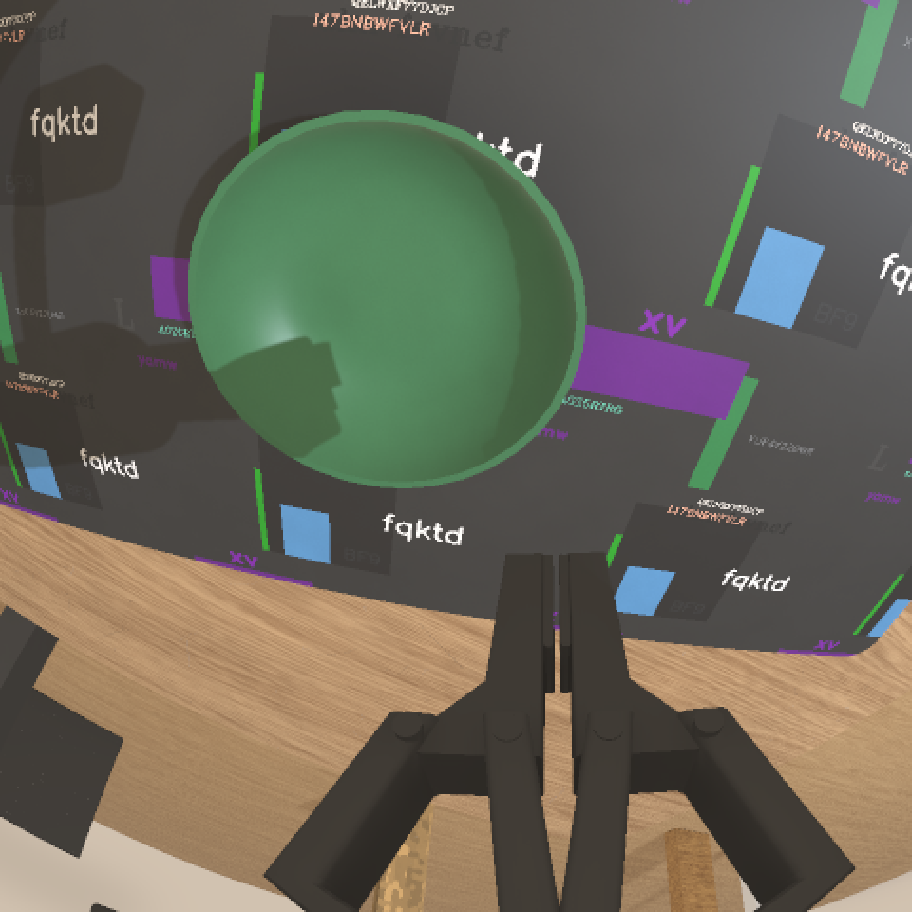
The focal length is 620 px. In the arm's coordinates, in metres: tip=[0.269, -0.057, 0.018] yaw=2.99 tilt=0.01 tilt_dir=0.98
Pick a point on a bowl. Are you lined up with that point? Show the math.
Bowl: pixel (386, 299)
Where the gripper would land: (554, 355)
Offset right in the picture ≈ -0.060 m
Offset up in the picture ≈ 0.015 m
Picture right, in the arm's axes = (cos(yaw), sin(yaw)) = (cos(2.99), sin(2.99)) = (-0.989, 0.151)
Picture up, in the arm's axes = (-sin(yaw), cos(yaw)) = (-0.151, -0.989)
Move = offset right · picture right + offset up · picture up = -0.060 · (-0.989, 0.151) + 0.015 · (-0.151, -0.989) = (0.057, -0.024) m
New position = tip + move = (0.269, -0.057) + (0.057, -0.024) = (0.326, -0.081) m
Length of the move = √(0.057² + (-0.024)²) = 0.062 m
Lined up (within 0.02 m)? 0.062 ≥ 0.02, so no
